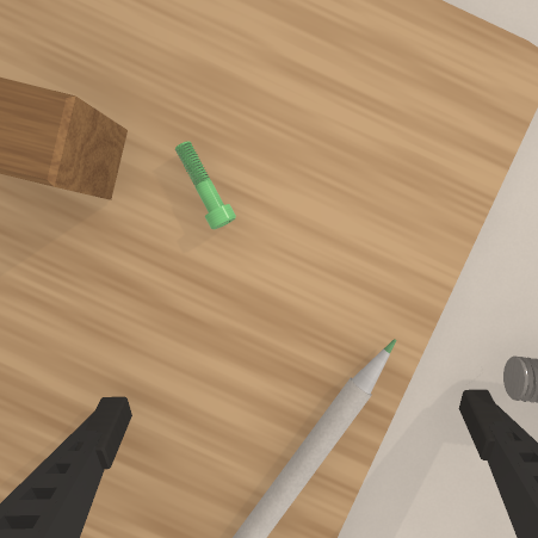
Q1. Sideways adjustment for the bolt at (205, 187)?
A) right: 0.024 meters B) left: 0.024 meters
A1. B

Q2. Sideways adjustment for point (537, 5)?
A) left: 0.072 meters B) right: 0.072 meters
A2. B

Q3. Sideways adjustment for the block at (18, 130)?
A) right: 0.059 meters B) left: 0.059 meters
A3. B

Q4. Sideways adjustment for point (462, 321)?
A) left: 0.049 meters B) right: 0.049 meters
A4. B

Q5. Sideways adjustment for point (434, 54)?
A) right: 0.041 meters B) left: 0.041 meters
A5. A

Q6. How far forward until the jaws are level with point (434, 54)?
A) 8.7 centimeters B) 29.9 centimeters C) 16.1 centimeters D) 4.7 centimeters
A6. D

